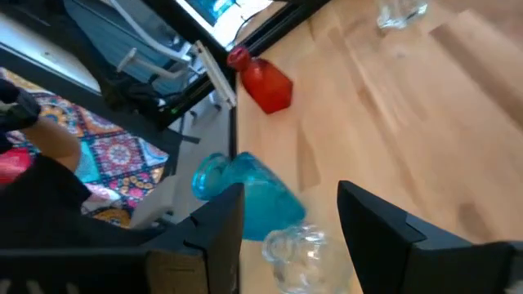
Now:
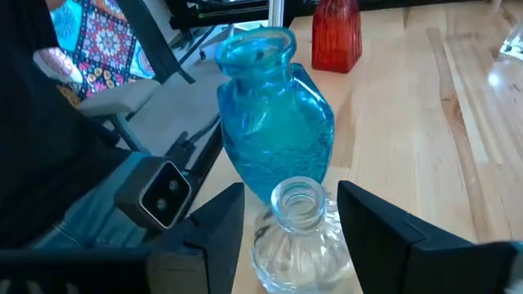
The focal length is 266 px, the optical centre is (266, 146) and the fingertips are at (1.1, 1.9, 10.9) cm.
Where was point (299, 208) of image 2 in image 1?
[278, 248]
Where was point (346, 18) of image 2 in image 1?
[261, 72]
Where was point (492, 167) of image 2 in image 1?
[403, 132]
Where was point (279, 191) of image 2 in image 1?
[266, 246]
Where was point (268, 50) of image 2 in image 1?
[220, 164]
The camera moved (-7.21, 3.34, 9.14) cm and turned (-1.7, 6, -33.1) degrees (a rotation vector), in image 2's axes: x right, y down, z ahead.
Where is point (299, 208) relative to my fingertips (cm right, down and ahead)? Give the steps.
Match in image 1: (278, 248)
Lens distortion: small
Without the rotation = (278, 248) rotated by (1.7, -6, 33.1) degrees = (196, 223)
Shift in x = 196 − 299 = -103 px
Pixels from centre = 196 − 266 = -70 px
Depth = (focal length × move right − pixels from centre × move ahead) / shift = (266 × (-7.21) − (-70) × 9.14) / (-103) = (-1917.86 − (-639.8)) / (-103) = -1278.06 / (-103) = 12.4 cm
Right of the camera = (x − centre x) × depth / focal length = (299 − 266) × 12.4 / 266 = 1.5 cm
Down from the camera = (y − centre y) × depth / focal length = (208 − 146) × 12.4 / 266 = 2.9 cm
From the fingertips = (right, down, depth) − fingertips = (1.5, 2.9, 12.4) − (1.1, 1.9, 10.9) = (0.4, 1.0, 1.5) cm
Would closing now pinch that exact spot? maybe
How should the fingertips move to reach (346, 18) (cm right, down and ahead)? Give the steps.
Match in image 1: (261, 72)
Lens distortion: small
Without the rotation = (261, 72) rotated by (1.7, -6, 33.1) degrees = (278, 65)
Shift in x = 278 − 346 = -68 px
Pixels from centre = 278 − 266 = 12 px
Depth = (focal length × move right − pixels from centre × move ahead) / shift = (266 × (-7.21) − 12 × 9.14) / (-68) = (-1917.86 − 109.68) / (-68) = -2027.54 / (-68) = 29.8 cm
Right of the camera ≈ 9.1 cm
Down from the camera ≈ -14.6 cm
From the fingertips = (right, down, depth) − fingertips = (9.1, -14.6, 29.8) − (1.1, 1.9, 10.9) = (8.0, -16.5, 18.9) cm
Would closing now pinch that exact spot? no
